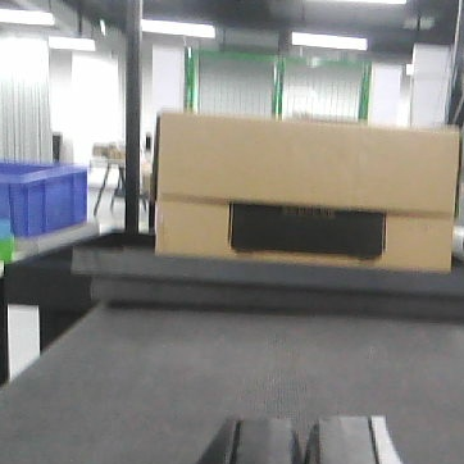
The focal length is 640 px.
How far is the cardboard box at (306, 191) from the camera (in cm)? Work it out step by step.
Actual size ≈ 45.9 cm
Edges: (154, 183), (455, 200)
Size in pixels = √((455 - 154)² + (200 - 183)²) = 301 px
Depth = focal length × actual size / size in pixels = 640 × 45.9 / 301 = 97.6 cm
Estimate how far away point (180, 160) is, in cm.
93.5
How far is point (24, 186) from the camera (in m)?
1.423
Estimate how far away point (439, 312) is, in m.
0.967
